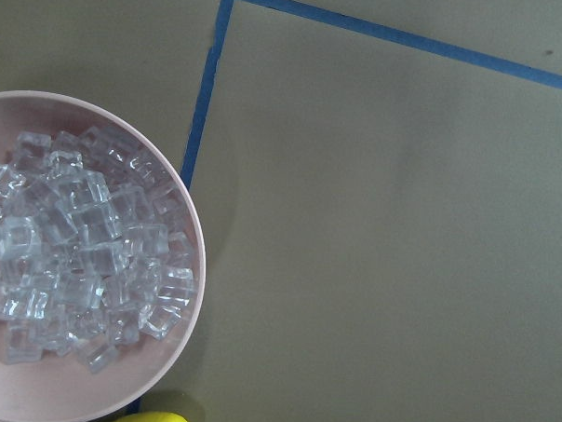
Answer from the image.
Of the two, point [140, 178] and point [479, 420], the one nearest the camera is point [140, 178].
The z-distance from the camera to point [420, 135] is 0.35 metres.
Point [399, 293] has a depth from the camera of 0.36 metres.
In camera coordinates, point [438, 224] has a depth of 0.36 metres.
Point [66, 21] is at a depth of 0.34 metres.
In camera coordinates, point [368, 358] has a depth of 0.37 metres.
